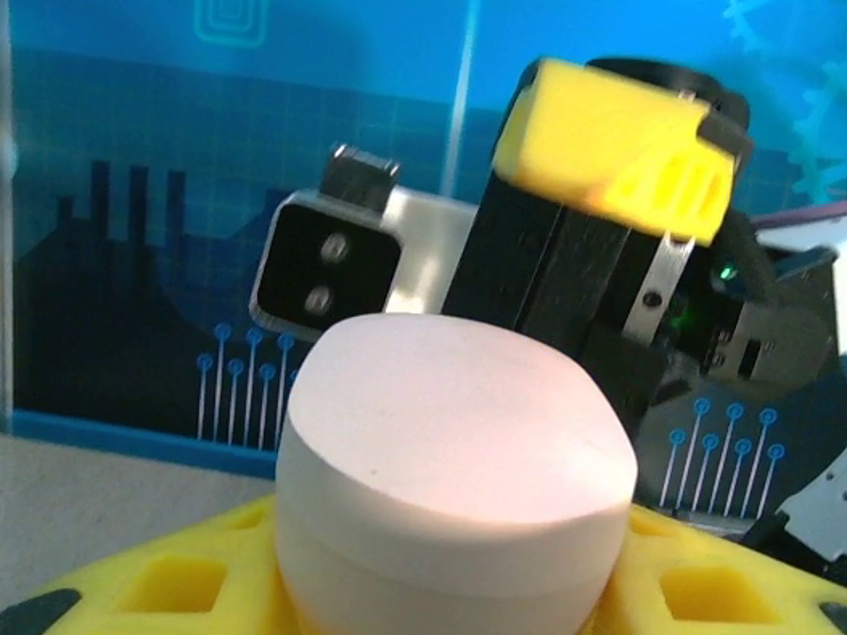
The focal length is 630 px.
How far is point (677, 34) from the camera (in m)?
0.614
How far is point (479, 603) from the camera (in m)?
0.057
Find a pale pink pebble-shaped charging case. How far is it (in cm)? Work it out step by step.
Location: (457, 465)
Endpoints: (277, 471), (620, 542)
Span in pixels = √((620 − 277)² + (542 − 471)²) = 350 px
Real span ≈ 3.6 cm
Depth = focal length × real span / span in pixels = 630 × 3.6 / 350 = 6.5 cm
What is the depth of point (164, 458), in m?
0.708
